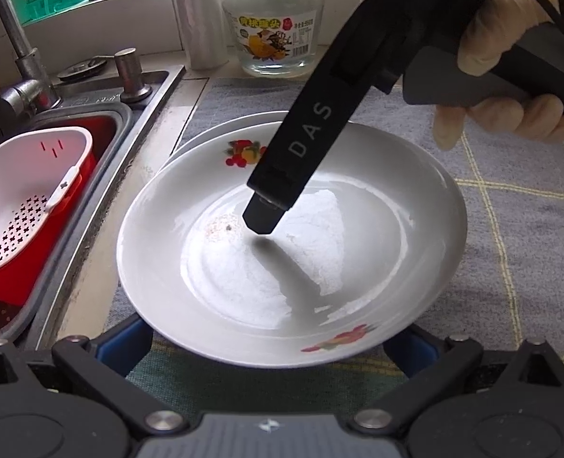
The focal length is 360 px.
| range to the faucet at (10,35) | 12.4 inches |
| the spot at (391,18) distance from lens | 4.0 inches |
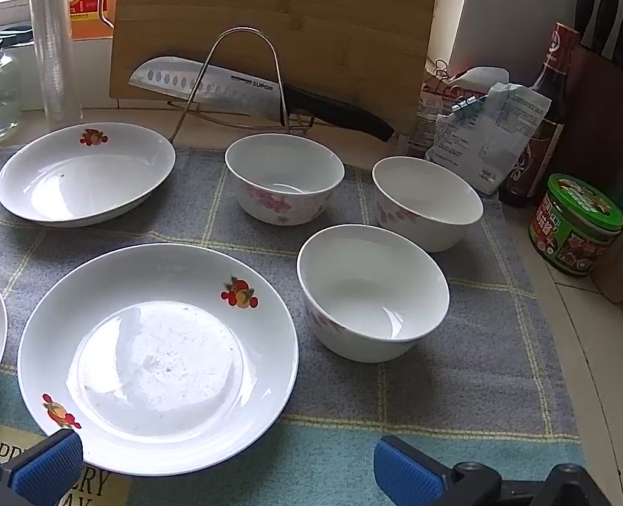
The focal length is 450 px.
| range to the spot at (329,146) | 22.2 inches |
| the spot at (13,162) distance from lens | 15.6 inches |
